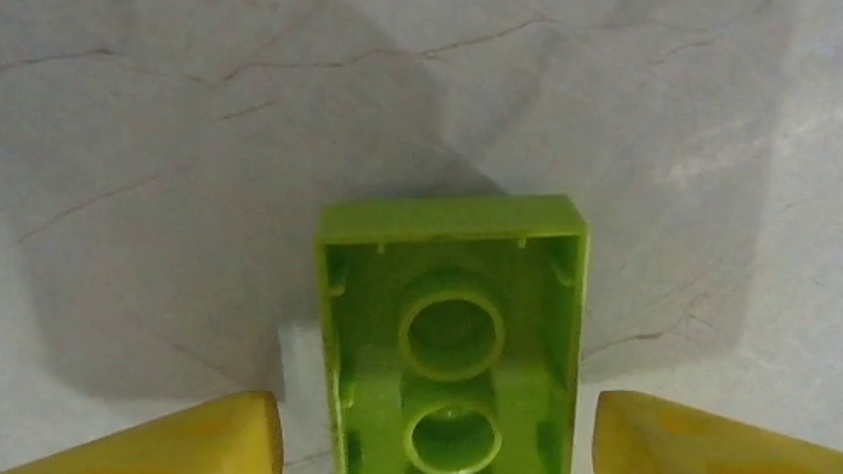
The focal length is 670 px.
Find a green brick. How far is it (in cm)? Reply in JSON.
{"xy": [452, 296], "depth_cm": 8.0}
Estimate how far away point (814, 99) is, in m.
0.09
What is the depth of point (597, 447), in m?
0.09
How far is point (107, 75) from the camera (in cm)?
8.2
